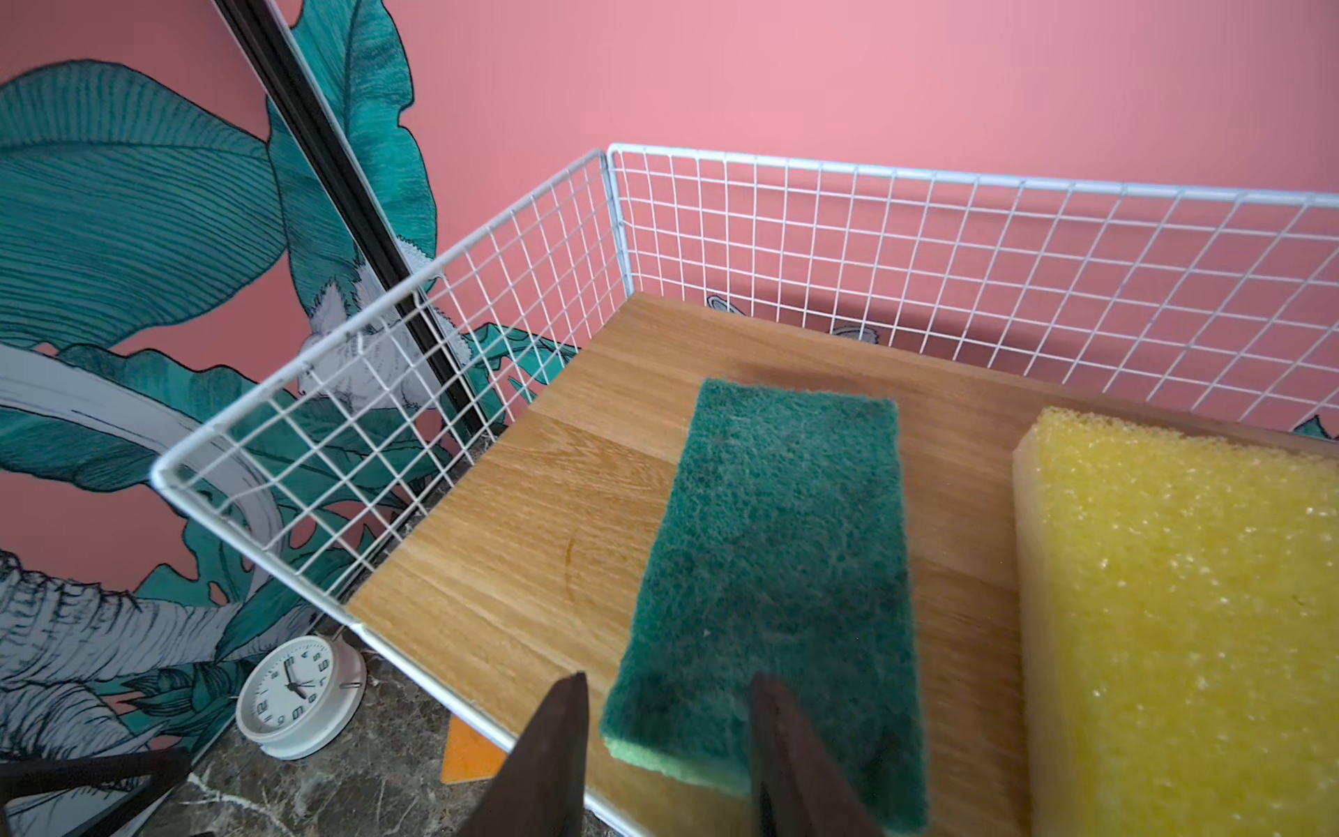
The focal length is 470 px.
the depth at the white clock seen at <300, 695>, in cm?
The white clock seen at <300, 695> sits about 51.6 cm away.

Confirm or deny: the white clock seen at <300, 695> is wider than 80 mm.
yes

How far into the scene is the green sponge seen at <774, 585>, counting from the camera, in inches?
The depth is 4.8 in.

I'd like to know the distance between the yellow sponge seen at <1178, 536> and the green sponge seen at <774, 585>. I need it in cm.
Roughly 10.2 cm in a straight line.

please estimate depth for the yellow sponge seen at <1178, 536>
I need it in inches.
About 4.7 in from the camera.

